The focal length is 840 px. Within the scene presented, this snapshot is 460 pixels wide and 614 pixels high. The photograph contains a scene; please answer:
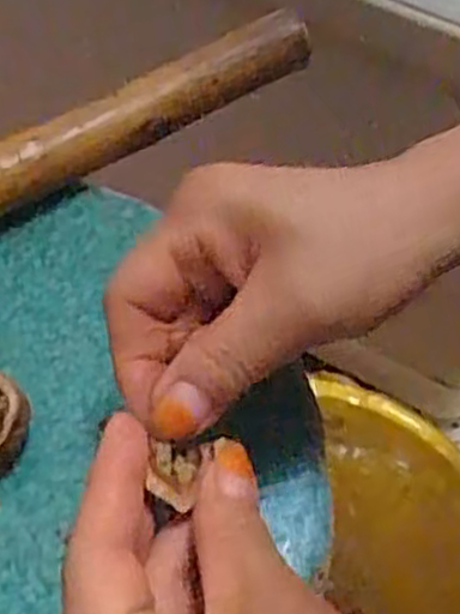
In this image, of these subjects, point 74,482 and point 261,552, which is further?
point 74,482

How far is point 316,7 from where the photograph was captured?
46.5 cm

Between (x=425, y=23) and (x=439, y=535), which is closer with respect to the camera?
(x=425, y=23)

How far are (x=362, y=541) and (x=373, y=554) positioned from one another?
0.010 metres

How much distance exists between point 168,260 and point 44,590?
0.382 ft

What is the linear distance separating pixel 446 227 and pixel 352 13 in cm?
24.9

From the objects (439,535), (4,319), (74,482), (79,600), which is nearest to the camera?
(79,600)

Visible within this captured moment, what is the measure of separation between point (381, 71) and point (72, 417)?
0.911ft

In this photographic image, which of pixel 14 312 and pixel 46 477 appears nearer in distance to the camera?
pixel 46 477

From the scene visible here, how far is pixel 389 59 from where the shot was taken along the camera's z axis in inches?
18.52

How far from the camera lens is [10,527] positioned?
11.50 inches

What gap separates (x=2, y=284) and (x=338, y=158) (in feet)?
0.782

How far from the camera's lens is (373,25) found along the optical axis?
18.28 inches

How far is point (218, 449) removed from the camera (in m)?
0.256

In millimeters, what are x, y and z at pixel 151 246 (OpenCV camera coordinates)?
(-24, -19, 258)

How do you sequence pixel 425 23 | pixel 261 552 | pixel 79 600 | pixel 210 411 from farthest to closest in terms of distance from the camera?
pixel 425 23 > pixel 210 411 > pixel 261 552 > pixel 79 600

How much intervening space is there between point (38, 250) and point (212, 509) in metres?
0.163

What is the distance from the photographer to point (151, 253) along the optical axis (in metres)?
0.258

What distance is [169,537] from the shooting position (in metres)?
0.250

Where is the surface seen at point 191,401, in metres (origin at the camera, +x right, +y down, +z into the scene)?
(-0.011, 0.028, 0.254)

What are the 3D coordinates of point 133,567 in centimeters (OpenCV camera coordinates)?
(-2.3, 6.3, 20.8)

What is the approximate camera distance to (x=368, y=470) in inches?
21.22

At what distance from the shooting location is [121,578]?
205mm
